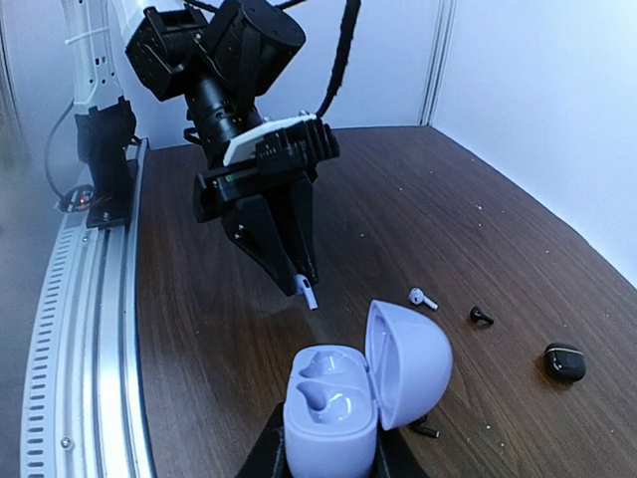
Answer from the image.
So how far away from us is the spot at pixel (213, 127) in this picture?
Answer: 25 cm
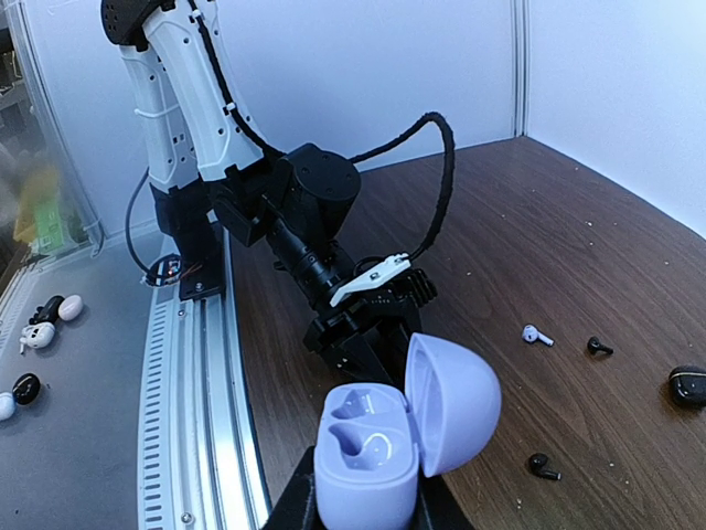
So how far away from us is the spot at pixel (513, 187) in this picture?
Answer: 62 cm
